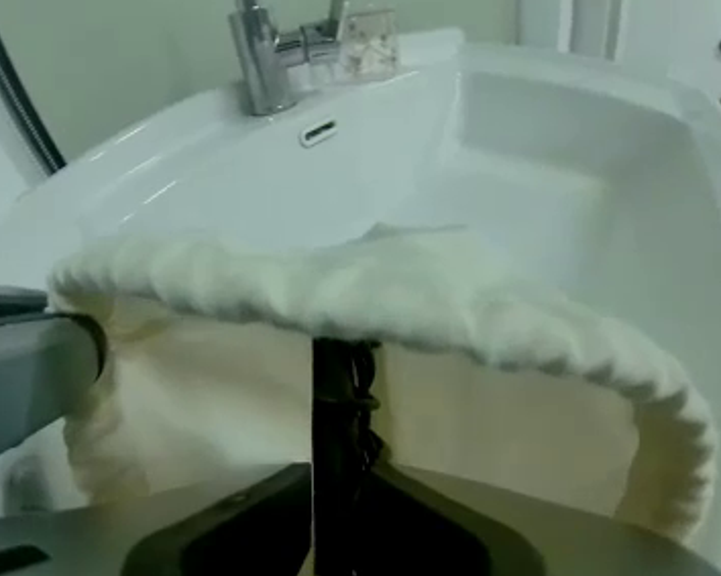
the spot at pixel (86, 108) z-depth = 11 inches
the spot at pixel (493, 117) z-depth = 16 inches
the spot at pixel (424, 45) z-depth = 19 inches
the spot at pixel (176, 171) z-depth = 9 inches
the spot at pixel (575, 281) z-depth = 11 inches
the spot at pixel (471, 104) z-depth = 17 inches
